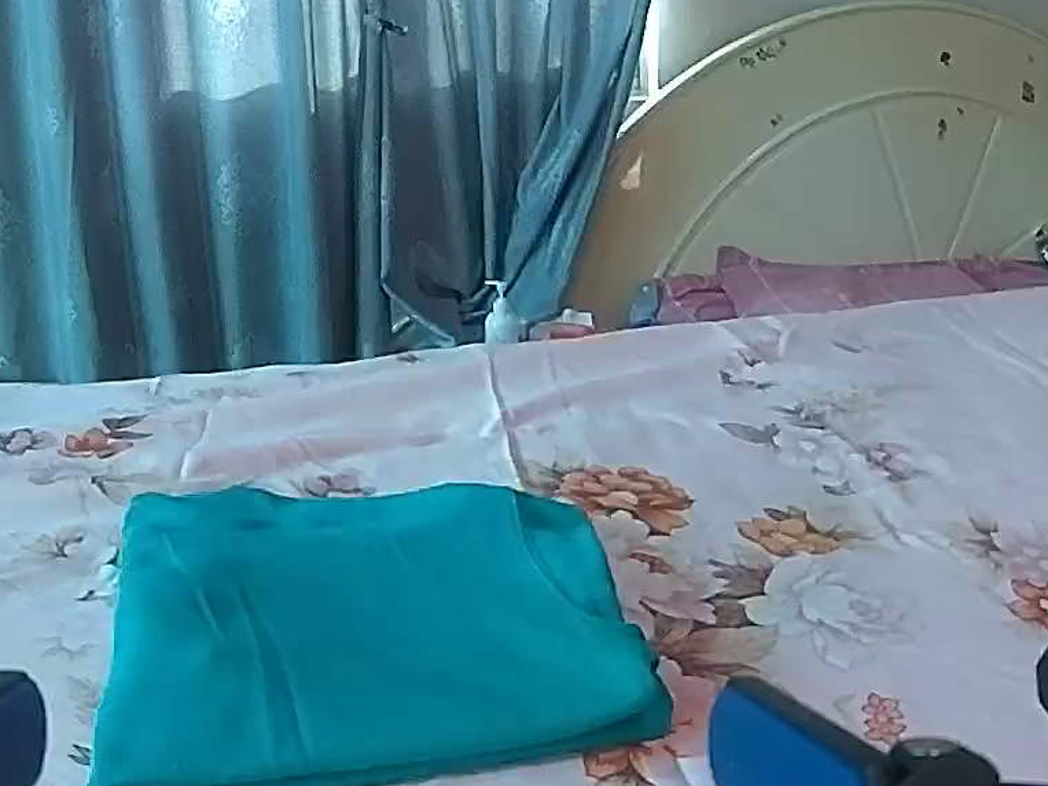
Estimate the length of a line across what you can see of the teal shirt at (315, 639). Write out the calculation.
Actual size ≈ 24.7 cm
Edges: (112, 652), (626, 620)
Apparent size = √((626 - 112)² + (652 - 620)²) = 515 px
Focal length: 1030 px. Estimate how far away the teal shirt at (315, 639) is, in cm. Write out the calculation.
Distance = focal length × actual size / apparent size = 1030 × 24.7 / 515 = 49.4 cm
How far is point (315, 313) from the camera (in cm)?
188.7
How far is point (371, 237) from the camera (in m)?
1.86
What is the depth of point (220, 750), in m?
0.42
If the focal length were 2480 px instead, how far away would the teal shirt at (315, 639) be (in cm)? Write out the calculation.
Distance = focal length × actual size / apparent size = 2480 × 24.7 / 515 = 118.9 cm
